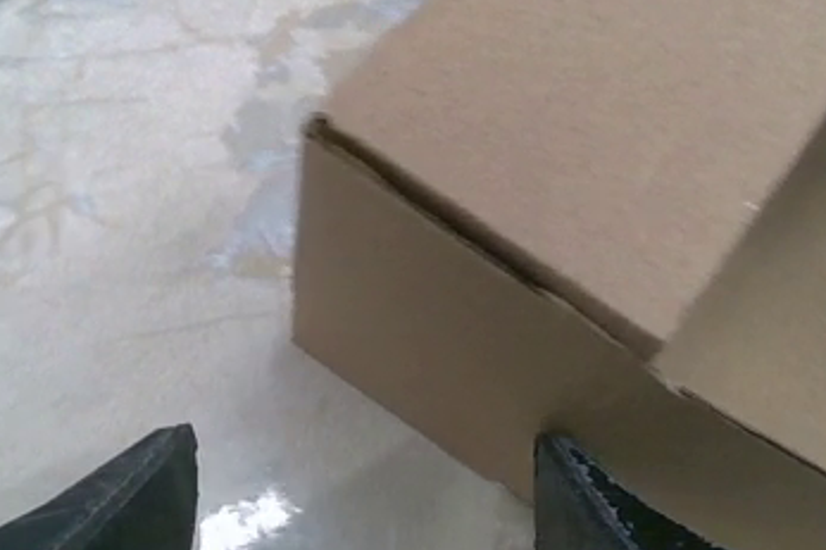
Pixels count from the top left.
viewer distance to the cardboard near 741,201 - 10.8 cm
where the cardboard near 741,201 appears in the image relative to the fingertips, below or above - Above
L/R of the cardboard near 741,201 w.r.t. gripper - Right
